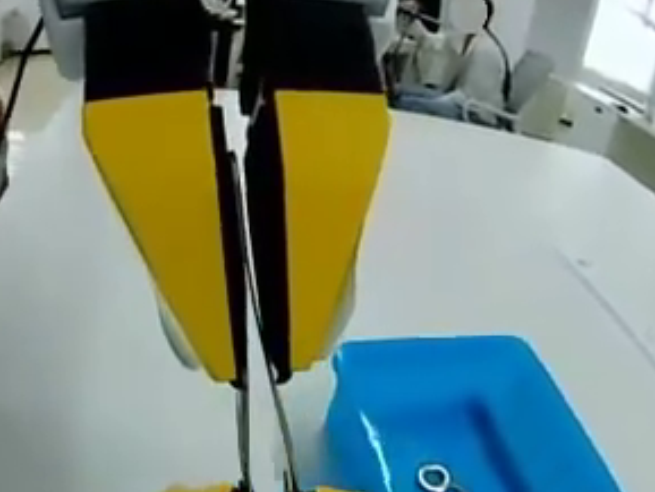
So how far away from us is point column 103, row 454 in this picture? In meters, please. It's roughly 0.197 meters from the lens.
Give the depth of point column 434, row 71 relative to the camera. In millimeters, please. 2393 millimeters.
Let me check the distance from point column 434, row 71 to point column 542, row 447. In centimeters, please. Just about 244.2 centimeters.
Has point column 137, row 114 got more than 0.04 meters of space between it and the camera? yes
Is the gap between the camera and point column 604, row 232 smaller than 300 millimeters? no
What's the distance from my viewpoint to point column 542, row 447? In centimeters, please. Maybe 22.8 centimeters.
